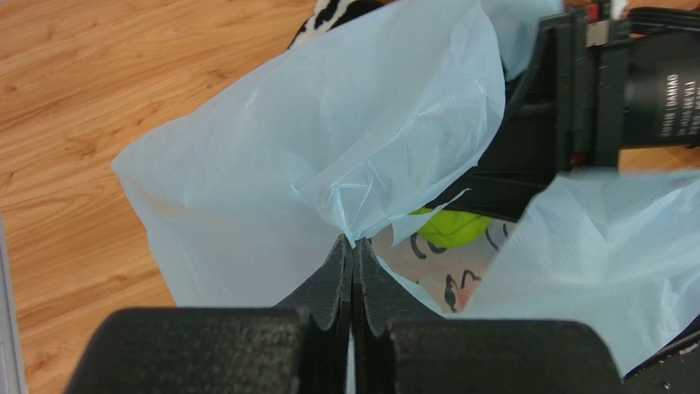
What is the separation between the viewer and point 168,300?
0.377 m

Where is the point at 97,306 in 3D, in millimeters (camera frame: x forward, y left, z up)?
(378, 277, -114)

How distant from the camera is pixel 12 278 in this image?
38.9 cm

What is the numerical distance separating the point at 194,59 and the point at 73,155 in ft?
0.622

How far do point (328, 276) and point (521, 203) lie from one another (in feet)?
0.465

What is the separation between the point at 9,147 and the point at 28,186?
2.50 inches

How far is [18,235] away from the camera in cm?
40.2

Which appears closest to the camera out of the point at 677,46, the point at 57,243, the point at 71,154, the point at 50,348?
the point at 677,46

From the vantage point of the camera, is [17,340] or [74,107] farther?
[74,107]

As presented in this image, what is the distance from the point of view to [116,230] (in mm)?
401

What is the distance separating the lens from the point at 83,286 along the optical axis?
384 millimetres

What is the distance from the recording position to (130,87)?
45.2cm

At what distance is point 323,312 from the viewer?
75 millimetres

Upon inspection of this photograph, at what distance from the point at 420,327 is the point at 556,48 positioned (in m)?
0.161

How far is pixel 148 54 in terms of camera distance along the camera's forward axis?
1.528 ft

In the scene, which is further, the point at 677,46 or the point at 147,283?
the point at 147,283

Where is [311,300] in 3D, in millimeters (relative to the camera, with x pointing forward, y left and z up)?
(83, 10, -23)
